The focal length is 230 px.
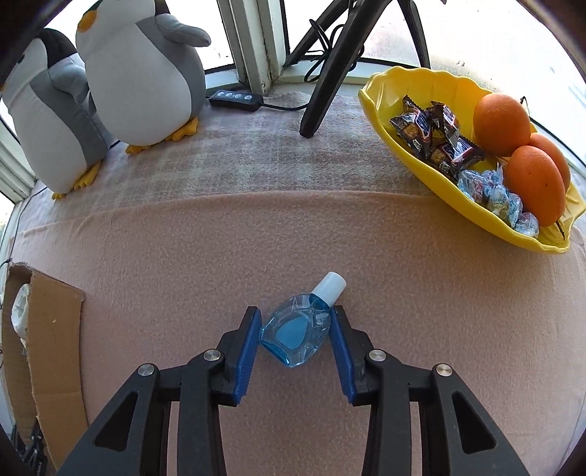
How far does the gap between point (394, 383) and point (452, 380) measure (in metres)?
0.024

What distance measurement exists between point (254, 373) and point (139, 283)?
108 mm

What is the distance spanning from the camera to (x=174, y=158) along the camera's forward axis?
189 mm

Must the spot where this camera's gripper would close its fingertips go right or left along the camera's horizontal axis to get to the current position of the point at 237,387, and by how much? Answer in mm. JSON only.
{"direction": "left", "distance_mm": 20}

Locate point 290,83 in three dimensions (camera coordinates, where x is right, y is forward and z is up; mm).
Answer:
(-4, 216, 206)

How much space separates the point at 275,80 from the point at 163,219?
20.5 cm

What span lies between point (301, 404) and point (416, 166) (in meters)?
0.149

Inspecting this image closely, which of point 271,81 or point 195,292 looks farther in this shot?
point 271,81

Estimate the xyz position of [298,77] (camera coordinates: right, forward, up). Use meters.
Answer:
(0.005, 0.209, 0.210)

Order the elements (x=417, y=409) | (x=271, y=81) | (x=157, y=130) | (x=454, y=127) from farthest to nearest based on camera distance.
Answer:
1. (x=271, y=81)
2. (x=157, y=130)
3. (x=454, y=127)
4. (x=417, y=409)

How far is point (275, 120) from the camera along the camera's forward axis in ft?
0.634

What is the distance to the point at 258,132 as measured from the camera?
18.8 cm

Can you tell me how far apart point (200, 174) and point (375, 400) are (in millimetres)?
199

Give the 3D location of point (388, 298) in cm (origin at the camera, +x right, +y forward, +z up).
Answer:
(5.6, 12.6, -2.6)

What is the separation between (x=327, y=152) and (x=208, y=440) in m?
0.192

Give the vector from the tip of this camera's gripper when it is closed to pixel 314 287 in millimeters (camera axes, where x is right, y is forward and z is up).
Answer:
(11, 3, 17)

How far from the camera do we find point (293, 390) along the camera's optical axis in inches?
4.42

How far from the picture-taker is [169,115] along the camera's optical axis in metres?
0.168

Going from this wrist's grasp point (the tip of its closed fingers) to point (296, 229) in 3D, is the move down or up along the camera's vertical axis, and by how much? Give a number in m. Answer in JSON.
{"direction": "up", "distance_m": 0.053}

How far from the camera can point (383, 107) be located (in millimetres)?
137

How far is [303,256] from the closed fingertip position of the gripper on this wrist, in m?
0.038

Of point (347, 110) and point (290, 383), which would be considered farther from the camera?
point (347, 110)

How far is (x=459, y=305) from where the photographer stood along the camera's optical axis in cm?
11.9

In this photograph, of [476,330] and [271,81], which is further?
[271,81]

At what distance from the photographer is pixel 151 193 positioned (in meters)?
0.175

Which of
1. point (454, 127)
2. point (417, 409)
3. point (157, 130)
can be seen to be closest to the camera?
point (417, 409)

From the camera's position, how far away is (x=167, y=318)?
0.433 feet
